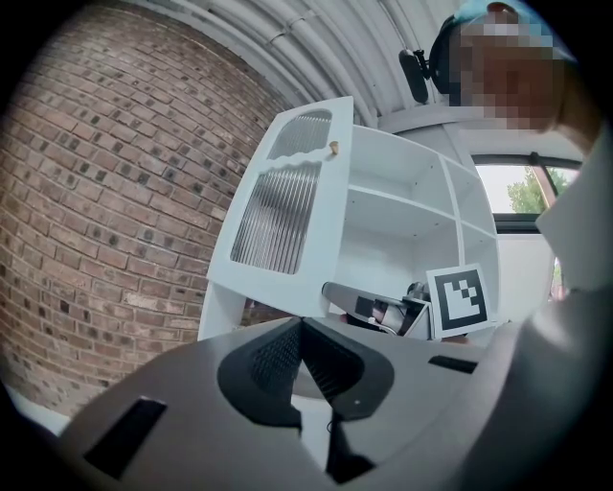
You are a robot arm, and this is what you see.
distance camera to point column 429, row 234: 45.9 centimeters
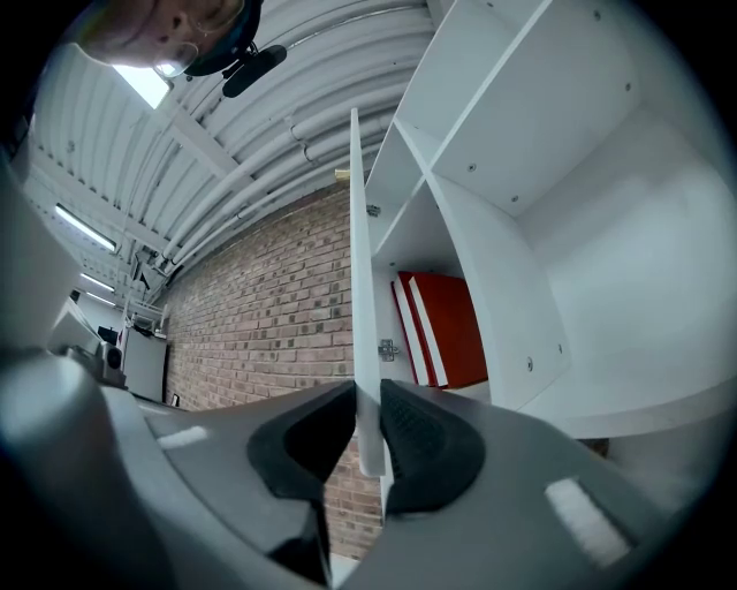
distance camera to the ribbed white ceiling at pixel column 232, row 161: 105.1 centimeters
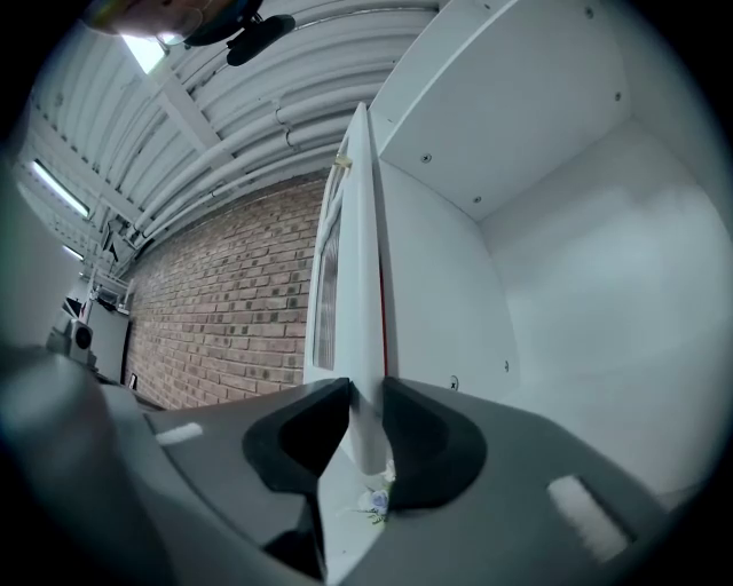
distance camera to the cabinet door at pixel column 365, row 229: 13.5 centimeters
